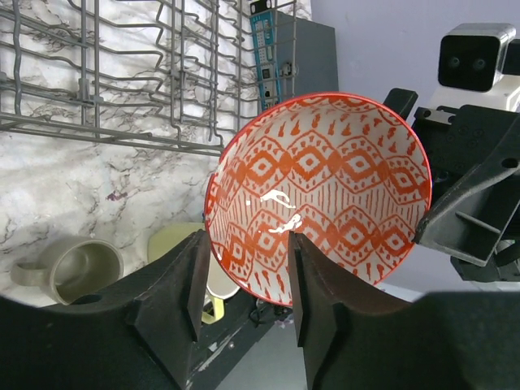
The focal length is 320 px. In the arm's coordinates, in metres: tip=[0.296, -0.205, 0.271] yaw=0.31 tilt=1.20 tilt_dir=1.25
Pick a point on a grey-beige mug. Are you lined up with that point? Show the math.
Grey-beige mug: pixel (75, 267)
Going straight down, the gripper lands at: (25, 216)
Offset right in the image ~ 0.041 m
Offset up in the image ~ -0.056 m
Image right, in the arm's axes = (cos(yaw), sin(yaw)) = (cos(0.31), sin(0.31)) = (0.952, 0.305)
Image up, in the arm's axes = (-sin(yaw), cos(yaw)) = (-0.305, 0.952)
Move = offset right * image right + offset up * image up = 0.041 * (0.952, 0.305) + (-0.056) * (-0.305, 0.952) = (0.056, -0.041) m
Goal = tip + move = (0.296, -0.205) + (0.056, -0.041) = (0.352, -0.246) m
Length of the move = sqrt(0.056**2 + (-0.041)**2) = 0.069 m
Lined up (within 0.02 m)? 0.069 >= 0.02, so no
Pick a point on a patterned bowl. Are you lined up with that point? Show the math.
Patterned bowl: pixel (327, 166)
Going straight down, the gripper lands at: (25, 216)
Offset right in the image ~ 0.064 m
Offset up in the image ~ 0.037 m
Image right, in the arm's axes = (cos(yaw), sin(yaw)) = (cos(0.31), sin(0.31)) = (0.952, 0.305)
Image up, in the arm's axes = (-sin(yaw), cos(yaw)) = (-0.305, 0.952)
Move = offset right * image right + offset up * image up = 0.064 * (0.952, 0.305) + 0.037 * (-0.305, 0.952) = (0.050, 0.055) m
Goal = tip + move = (0.296, -0.205) + (0.050, 0.055) = (0.346, -0.150) m
Length of the move = sqrt(0.050**2 + 0.055**2) = 0.074 m
Lined up (within 0.02 m)? 0.074 >= 0.02, so no
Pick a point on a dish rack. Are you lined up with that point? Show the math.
Dish rack: pixel (138, 73)
Going straight down, the gripper lands at: (25, 216)
Offset right in the image ~ 0.114 m
Offset up in the image ~ 0.164 m
Image right, in the arm's axes = (cos(yaw), sin(yaw)) = (cos(0.31), sin(0.31)) = (0.952, 0.305)
Image up, in the arm's axes = (-sin(yaw), cos(yaw)) = (-0.305, 0.952)
Move = offset right * image right + offset up * image up = 0.114 * (0.952, 0.305) + 0.164 * (-0.305, 0.952) = (0.059, 0.191) m
Goal = tip + move = (0.296, -0.205) + (0.059, 0.191) = (0.355, -0.014) m
Length of the move = sqrt(0.059**2 + 0.191**2) = 0.200 m
Lined up (within 0.02 m)? 0.200 >= 0.02, so no
